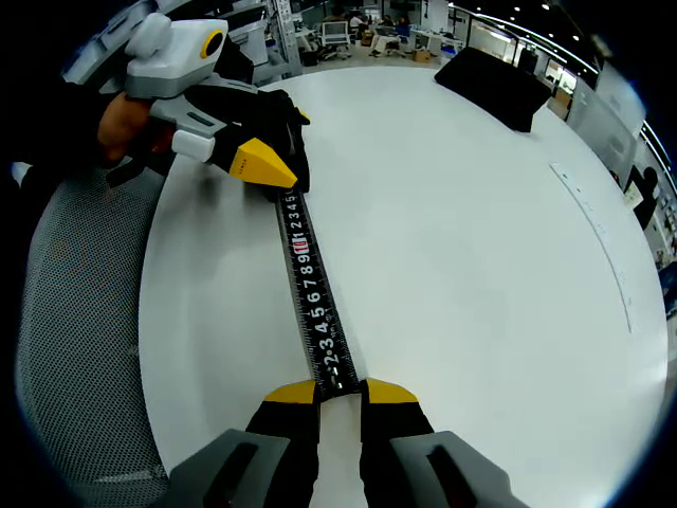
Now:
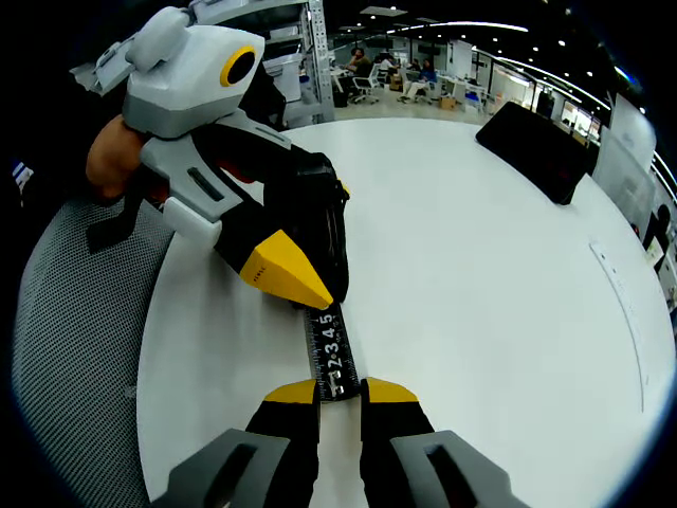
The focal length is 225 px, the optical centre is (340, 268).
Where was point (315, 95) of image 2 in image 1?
[282, 56]
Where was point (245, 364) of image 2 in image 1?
[235, 255]
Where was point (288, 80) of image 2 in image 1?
[254, 46]
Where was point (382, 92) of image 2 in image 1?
[353, 48]
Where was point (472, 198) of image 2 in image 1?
[424, 122]
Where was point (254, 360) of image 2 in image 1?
[242, 250]
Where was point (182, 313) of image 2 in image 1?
[180, 237]
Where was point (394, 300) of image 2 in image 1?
[352, 192]
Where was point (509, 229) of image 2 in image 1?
[459, 144]
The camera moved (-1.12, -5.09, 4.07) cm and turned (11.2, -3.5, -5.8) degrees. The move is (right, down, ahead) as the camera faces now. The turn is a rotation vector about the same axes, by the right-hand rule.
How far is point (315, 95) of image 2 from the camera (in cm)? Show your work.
Same point in image 1: (282, 56)
Lens distortion: too large to triangulate
Depth by eye ≈ 88.7 cm
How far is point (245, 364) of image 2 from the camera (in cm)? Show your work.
Same point in image 1: (235, 255)
Lens distortion: too large to triangulate
Depth by eye ≈ 13.4 cm
